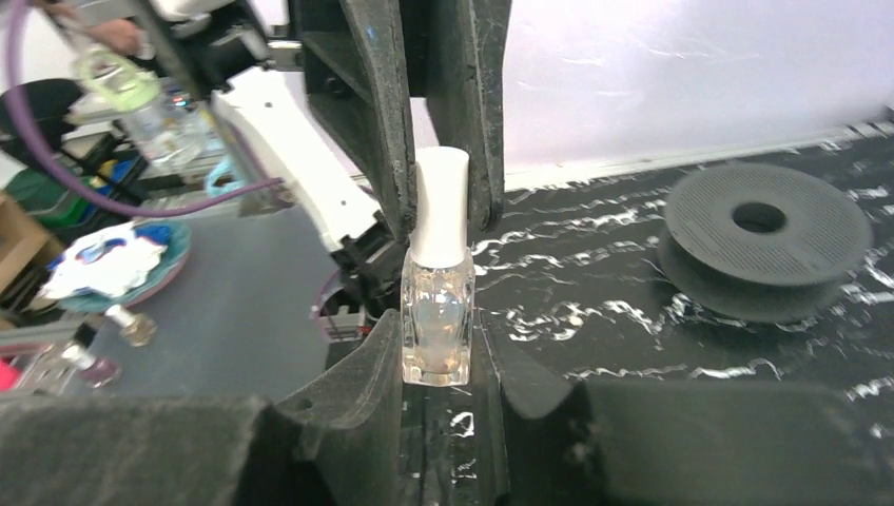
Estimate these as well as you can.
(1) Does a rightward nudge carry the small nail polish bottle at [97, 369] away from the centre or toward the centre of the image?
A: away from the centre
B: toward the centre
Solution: B
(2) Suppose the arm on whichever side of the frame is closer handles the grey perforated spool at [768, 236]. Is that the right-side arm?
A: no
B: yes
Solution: B
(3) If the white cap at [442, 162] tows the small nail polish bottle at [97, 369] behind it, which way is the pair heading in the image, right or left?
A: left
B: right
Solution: B
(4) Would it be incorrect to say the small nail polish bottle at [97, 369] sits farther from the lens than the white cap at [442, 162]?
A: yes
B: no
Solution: B
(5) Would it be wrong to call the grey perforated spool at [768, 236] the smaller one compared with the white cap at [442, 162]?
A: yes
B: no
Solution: A
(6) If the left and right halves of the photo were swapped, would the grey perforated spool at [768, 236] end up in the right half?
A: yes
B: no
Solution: B
